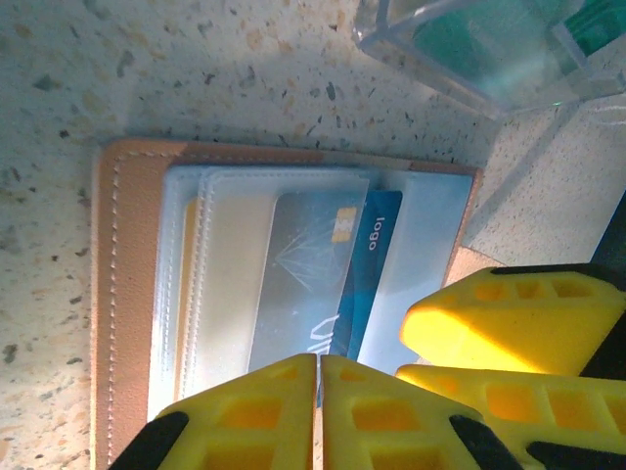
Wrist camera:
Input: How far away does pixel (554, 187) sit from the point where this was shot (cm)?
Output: 28.6
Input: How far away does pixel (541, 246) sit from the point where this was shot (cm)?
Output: 32.5
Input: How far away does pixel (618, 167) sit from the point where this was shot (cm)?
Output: 42.2
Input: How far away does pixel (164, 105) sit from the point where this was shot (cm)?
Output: 7.9
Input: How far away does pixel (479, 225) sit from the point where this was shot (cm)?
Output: 21.6
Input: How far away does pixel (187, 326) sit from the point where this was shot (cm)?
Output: 9.2
